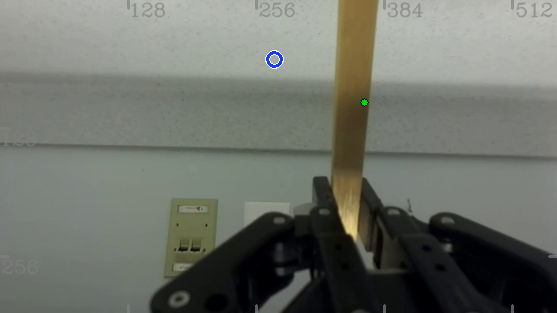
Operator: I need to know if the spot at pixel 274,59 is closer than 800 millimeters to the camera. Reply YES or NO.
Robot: YES
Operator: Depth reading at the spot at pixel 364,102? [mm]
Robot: 127
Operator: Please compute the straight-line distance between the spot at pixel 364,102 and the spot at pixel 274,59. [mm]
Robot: 324
